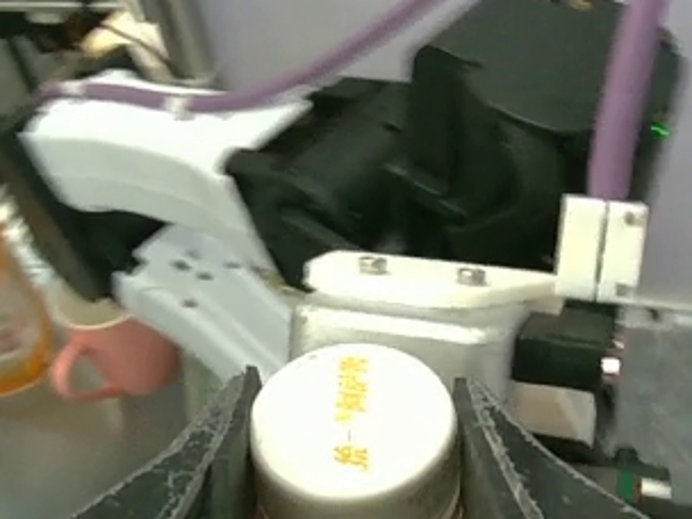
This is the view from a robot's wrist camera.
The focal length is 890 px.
The spot at pixel (463, 169) is how far from the camera (inches)? Answer: From the lens, the spot at pixel (463, 169) is about 9.6in away.
Is the spot at pixel (408, 397) located more distant from the camera compared to the spot at pixel (442, 258)? Answer: Nope
How far is the spot at pixel (408, 276) from where the picture was taken (inches)? Answer: The distance between the lens and the spot at pixel (408, 276) is 6.6in.
Please report the distance between the lens and the spot at pixel (440, 397). Answer in inches. Answer: The spot at pixel (440, 397) is at a depth of 4.9in.
Range to the spot at pixel (287, 142) (inches)? Answer: The distance from the camera to the spot at pixel (287, 142) is 12.9in.
Depth reading at the spot at pixel (3, 292) (inches)? Answer: In this image, the depth of the spot at pixel (3, 292) is roughly 26.9in.
I want to know how far the spot at pixel (440, 397) is from the spot at pixel (408, 276). Answer in inches. Answer: A string stretched from the spot at pixel (440, 397) to the spot at pixel (408, 276) would measure 1.8in.
